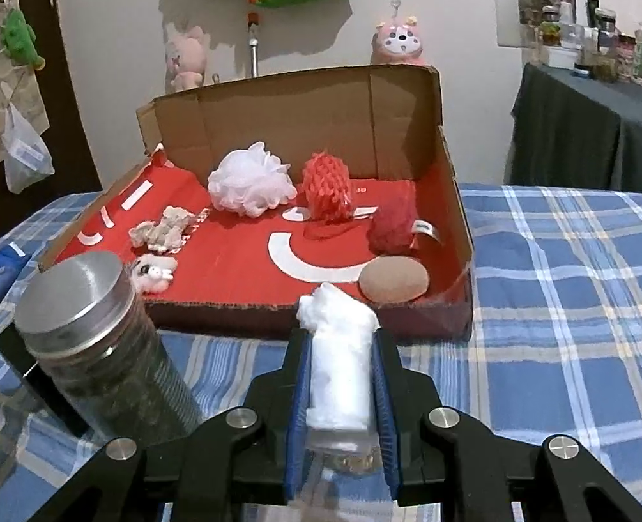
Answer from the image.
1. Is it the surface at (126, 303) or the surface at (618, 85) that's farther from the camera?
the surface at (618, 85)
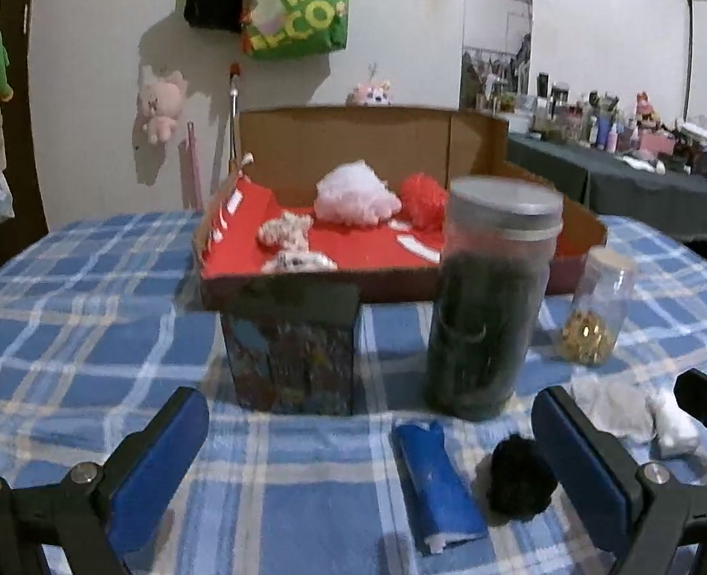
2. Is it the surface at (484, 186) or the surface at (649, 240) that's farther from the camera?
the surface at (649, 240)
